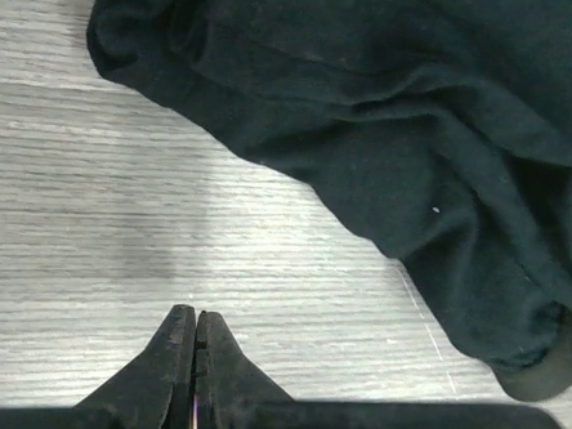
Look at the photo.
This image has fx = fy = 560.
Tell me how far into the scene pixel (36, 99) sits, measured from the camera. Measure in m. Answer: 0.127 m
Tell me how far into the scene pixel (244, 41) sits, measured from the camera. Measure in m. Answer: 0.125 m
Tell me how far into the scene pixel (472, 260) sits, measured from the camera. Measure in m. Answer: 0.171 m
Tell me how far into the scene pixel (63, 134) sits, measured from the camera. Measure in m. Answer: 0.132 m
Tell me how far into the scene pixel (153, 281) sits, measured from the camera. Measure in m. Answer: 0.158 m
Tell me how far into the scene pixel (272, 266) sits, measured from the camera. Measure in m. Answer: 0.170 m
